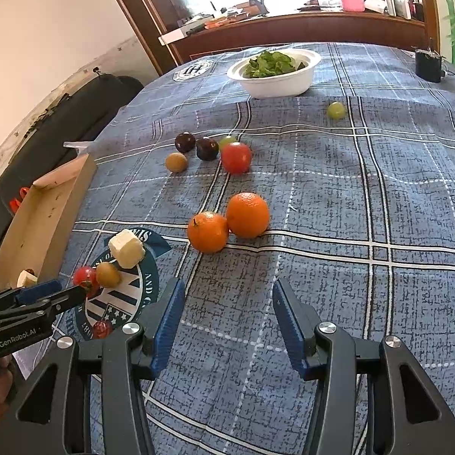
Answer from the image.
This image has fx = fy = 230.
Prompt: How wide must the gripper open to fit around the orange seen at (247,213)? I need it in inches.
Response: 1.3 inches

Prompt: Can you estimate how wide the red tomato seen at (236,153) actually is? I need it in inches.
Response: 1.2 inches

Prompt: Estimate the distance from the camera to the orange seen at (247,213). I need it in inches.
Response: 6.9 inches

